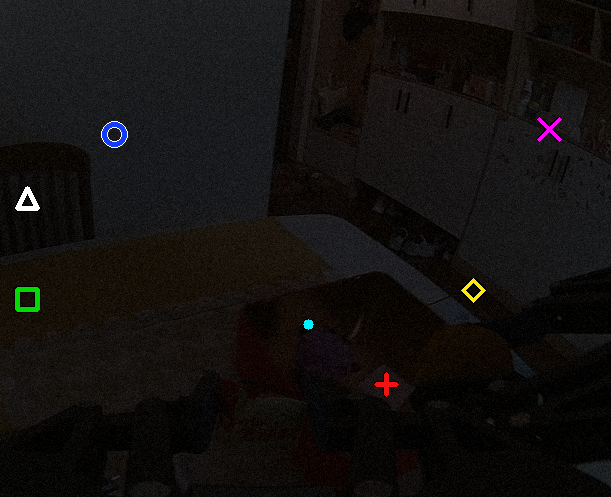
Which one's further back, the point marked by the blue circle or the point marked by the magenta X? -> the point marked by the magenta X
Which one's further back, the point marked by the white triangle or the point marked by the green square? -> the point marked by the white triangle
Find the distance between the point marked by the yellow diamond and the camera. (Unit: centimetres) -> around 200.5 cm
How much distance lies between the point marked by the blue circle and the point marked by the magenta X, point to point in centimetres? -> around 190.9 cm
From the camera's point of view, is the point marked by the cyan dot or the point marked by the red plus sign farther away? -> the point marked by the cyan dot
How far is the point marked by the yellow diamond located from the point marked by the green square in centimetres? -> around 210.1 cm
